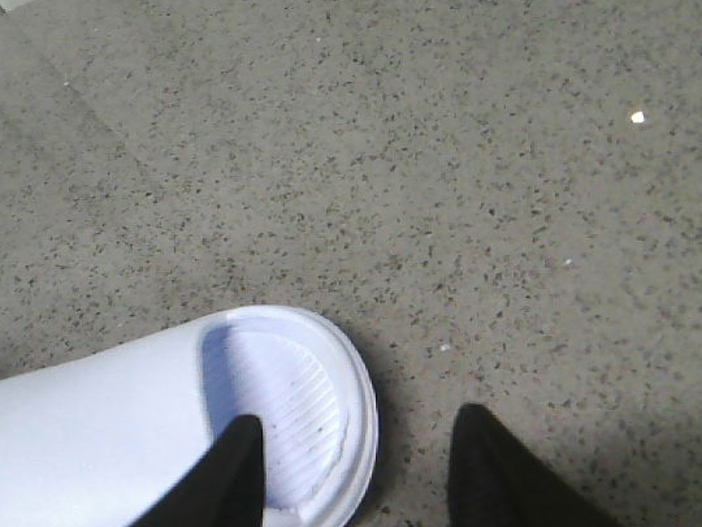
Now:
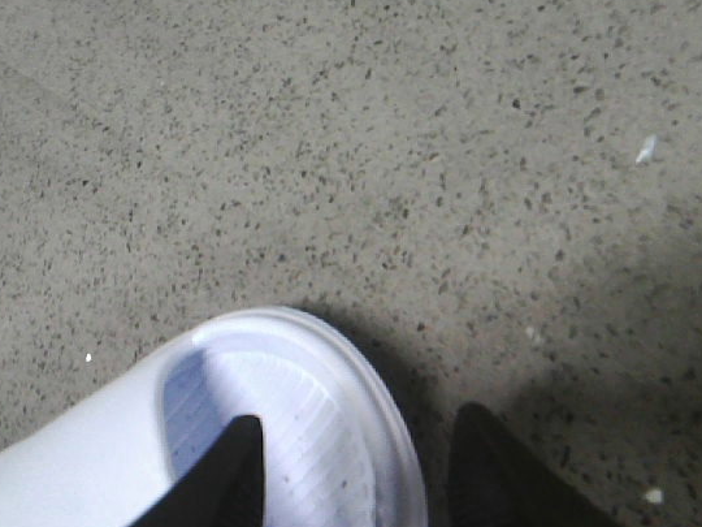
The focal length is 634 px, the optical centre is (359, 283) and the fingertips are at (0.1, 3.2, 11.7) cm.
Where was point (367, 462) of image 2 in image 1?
[342, 415]
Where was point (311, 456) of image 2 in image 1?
[298, 411]
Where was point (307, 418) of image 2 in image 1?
[301, 384]
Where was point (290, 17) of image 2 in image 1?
[343, 116]
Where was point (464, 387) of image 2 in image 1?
[416, 390]
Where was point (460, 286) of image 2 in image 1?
[428, 323]
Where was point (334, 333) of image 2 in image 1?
[334, 331]
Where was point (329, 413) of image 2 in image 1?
[319, 381]
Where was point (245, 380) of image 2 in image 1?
[259, 352]
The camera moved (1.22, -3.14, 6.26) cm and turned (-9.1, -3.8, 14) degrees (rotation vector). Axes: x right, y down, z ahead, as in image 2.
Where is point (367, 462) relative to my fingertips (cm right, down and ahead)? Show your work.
In image 1: (342, 415)
Lens distortion: small
With the camera's turn undone = (342, 415) rotated by (9.1, 3.8, -14) degrees = (403, 309)
Disparity in y = 309 - 462 = -153 px
Pixels from centre = 309 - 283 = 26 px
Depth = (focal length * move down - pixels from centre * move ahead) / disparity = (634 * (-3.14) - 26 * 6.26) / (-153) = (-1990.76 - 162.76) / (-153) = -2153.52 / (-153) = 14.1 cm
Right of the camera = (x - centre x) * depth / focal length = (367 - 359) * 14.1 / 634 = 0.2 cm
Down from the camera = (y - centre y) * depth / focal length = (462 - 283) * 14.1 / 634 = 4.0 cm
From the fingertips = (right, down, depth) - fingertips = (0.2, 4.0, 14.1) - (0.1, 3.2, 11.7) = (0.1, 0.8, 2.4) cm
Between the fingers? no
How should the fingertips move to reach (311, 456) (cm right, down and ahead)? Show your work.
In image 1: (298, 411)
Lens distortion: small
With the camera's turn undone = (298, 411) rotated by (9.1, 3.8, -14) degrees = (361, 315)
Disparity in y = 315 - 456 = -141 px
Pixels from centre = 315 - 283 = 32 px
Depth = (focal length * move down - pixels from centre * move ahead) / disparity = (634 * (-3.14) - 32 * 6.26) / (-141) = (-1990.76 - 200.32) / (-141) = -2191.08 / (-141) = 15.5 cm
Right of the camera = (x - centre x) * depth / focal length = (311 - 359) * 15.5 / 634 = -1.2 cm
Down from the camera = (y - centre y) * depth / focal length = (456 - 283) * 15.5 / 634 = 4.2 cm
From the fingertips = (right, down, depth) - fingertips = (-1.2, 4.2, 15.5) - (0.1, 3.2, 11.7) = (-1.3, 1.0, 3.8) cm
Between the fingers? no
